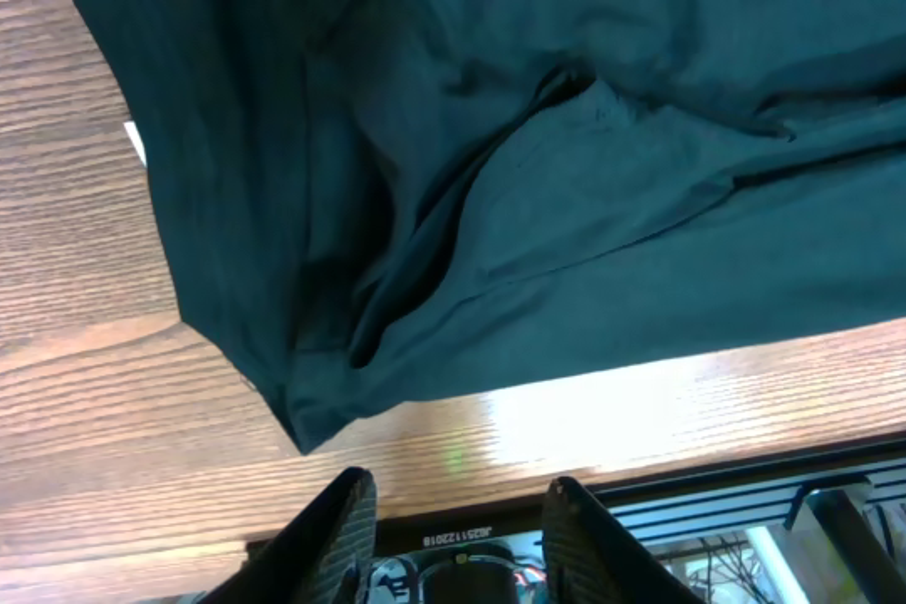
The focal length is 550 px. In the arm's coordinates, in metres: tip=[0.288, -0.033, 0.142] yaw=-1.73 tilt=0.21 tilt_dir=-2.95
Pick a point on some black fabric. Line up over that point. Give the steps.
Black fabric: pixel (497, 193)
Where the gripper would land: (434, 158)
Error right in the image ≈ 0.025 m
Error up in the image ≈ -0.015 m
Image right, in the arm's axes = (cos(yaw), sin(yaw)) = (cos(-1.73), sin(-1.73)) = (-0.159, -0.987)
Image up, in the arm's axes = (-sin(yaw), cos(yaw)) = (0.987, -0.159)
Move = error right × image right + error up × image up = 0.025 × (-0.159, -0.987) + (-0.015) × (0.987, -0.159) = (-0.019, -0.022) m
Target = tip + move = (0.288, -0.033) + (-0.019, -0.022) = (0.269, -0.055) m
Length of the move = √((-0.019)² + (-0.022)²) = 0.029 m
Lined up to begin with (within 0.02 m)? 0.029 ≥ 0.02, so no
